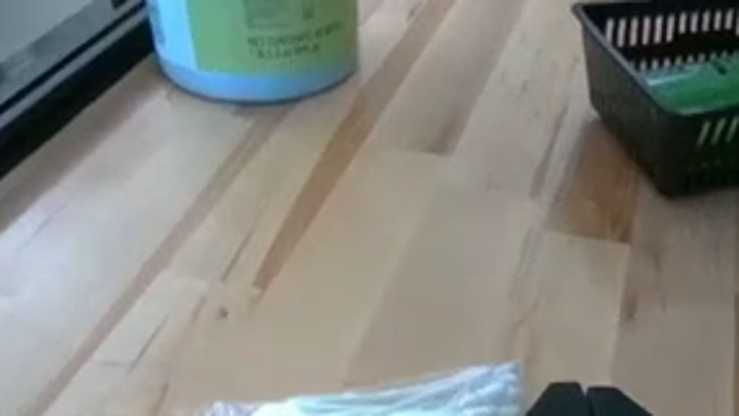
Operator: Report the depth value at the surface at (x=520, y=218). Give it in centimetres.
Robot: Looks like 36.4 centimetres.
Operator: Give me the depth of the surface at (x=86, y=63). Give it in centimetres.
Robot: Roughly 45.7 centimetres from the viewpoint.
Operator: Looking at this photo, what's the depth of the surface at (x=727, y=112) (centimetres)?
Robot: Close to 33.7 centimetres.
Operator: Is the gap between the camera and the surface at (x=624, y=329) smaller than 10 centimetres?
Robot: nope
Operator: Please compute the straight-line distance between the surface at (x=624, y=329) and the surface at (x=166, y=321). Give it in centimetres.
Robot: ~17.0 centimetres
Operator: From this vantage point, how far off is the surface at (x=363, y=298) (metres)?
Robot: 0.326 metres.
